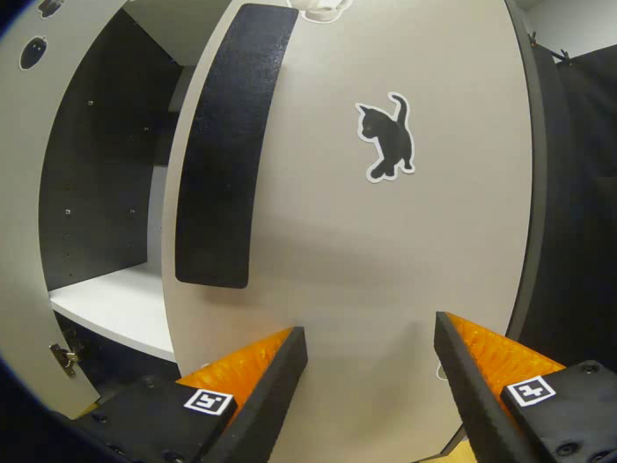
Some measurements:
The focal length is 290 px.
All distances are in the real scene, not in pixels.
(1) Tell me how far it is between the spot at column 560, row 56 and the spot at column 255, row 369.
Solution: 1405 mm
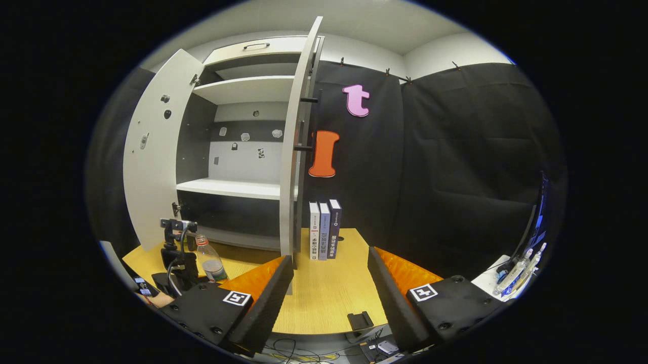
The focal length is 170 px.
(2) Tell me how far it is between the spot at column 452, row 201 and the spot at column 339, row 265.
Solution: 726 mm
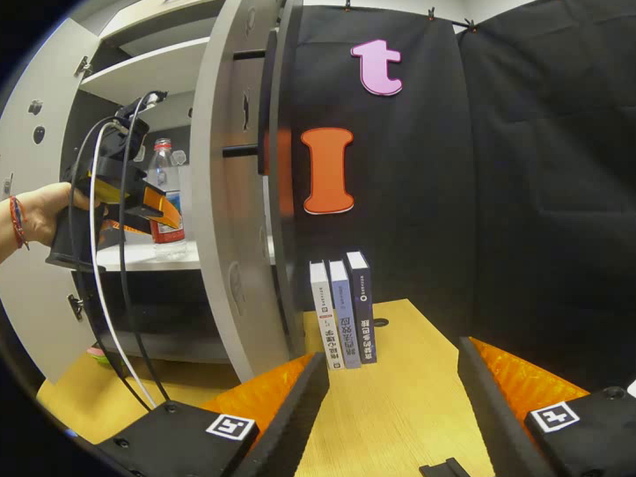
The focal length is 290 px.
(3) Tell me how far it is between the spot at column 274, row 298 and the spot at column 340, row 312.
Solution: 198 mm
